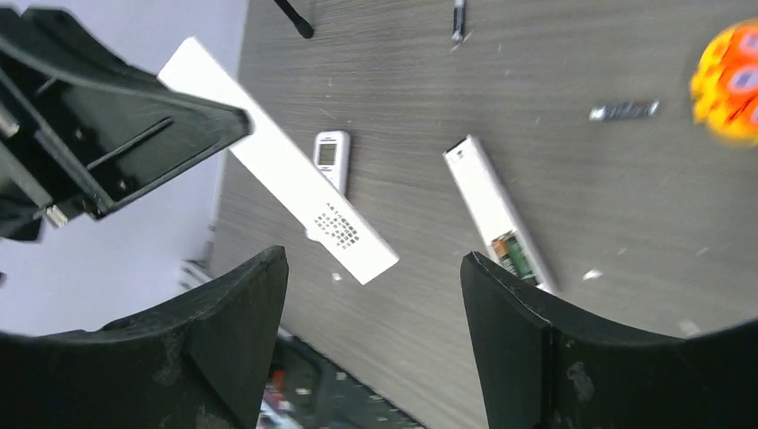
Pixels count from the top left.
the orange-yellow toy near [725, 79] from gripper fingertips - 0.235 m
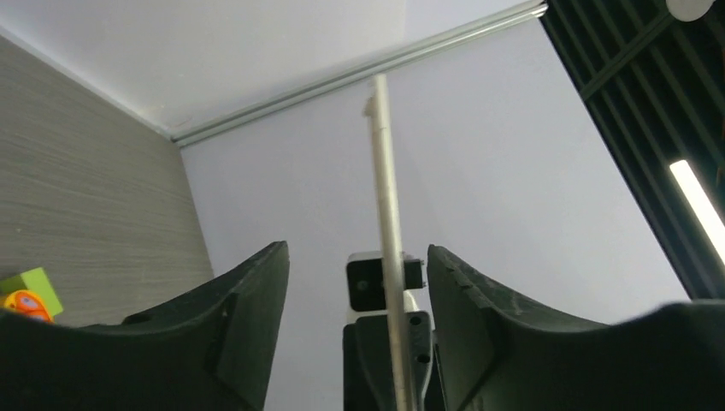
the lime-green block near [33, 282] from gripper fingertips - 0.384 m
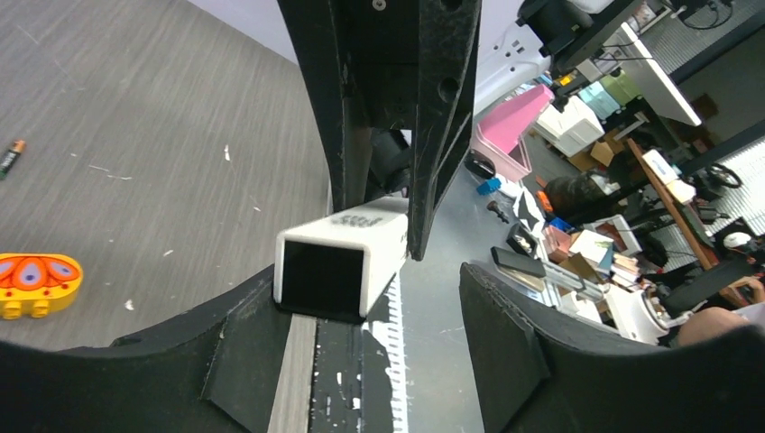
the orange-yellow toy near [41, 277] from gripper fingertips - 0.306 m
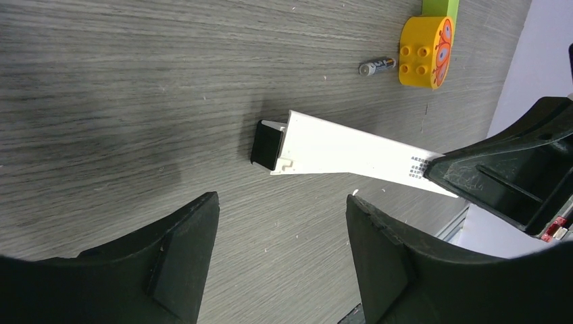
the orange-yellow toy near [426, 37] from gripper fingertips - 0.203 m
